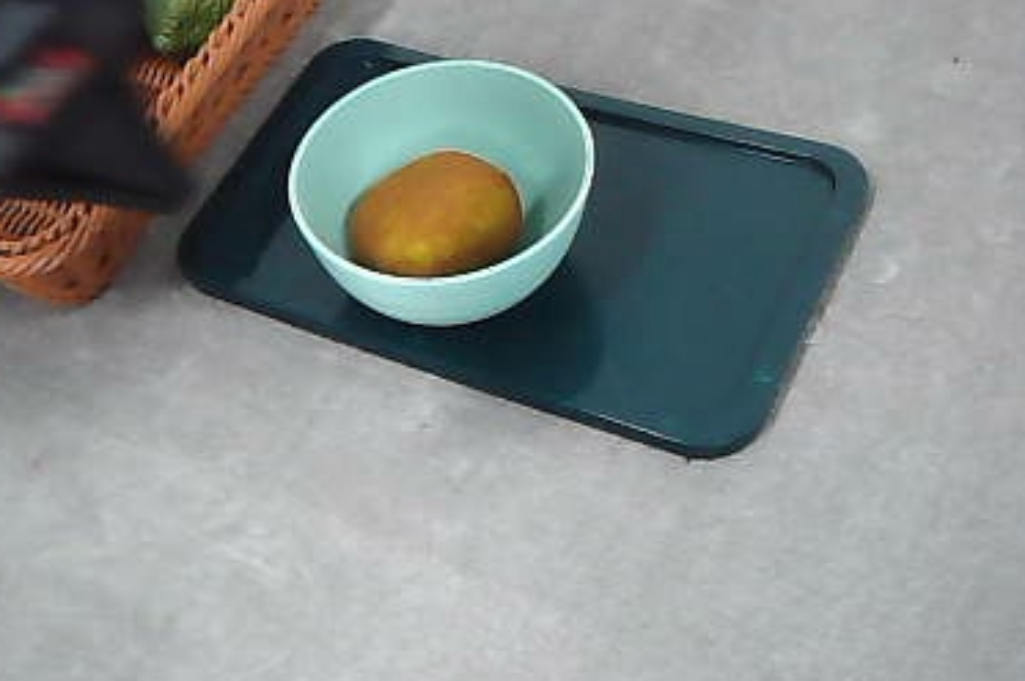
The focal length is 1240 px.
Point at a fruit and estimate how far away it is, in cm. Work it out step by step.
Location: (446, 215)
Edges: (346, 229), (519, 200)
Apparent span = sqrt((519 - 346)^2 + (229 - 200)^2) = 175 px
Physical span: about 7.1 cm
Depth = focal length * physical span / apparent span = 1240 * 7.1 / 175 = 50.3 cm
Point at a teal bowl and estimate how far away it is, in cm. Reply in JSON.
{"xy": [507, 116], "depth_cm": 51.5}
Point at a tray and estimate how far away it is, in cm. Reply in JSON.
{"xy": [666, 330], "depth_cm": 49.4}
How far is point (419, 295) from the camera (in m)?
0.47
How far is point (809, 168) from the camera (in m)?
0.53
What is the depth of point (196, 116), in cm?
54.9
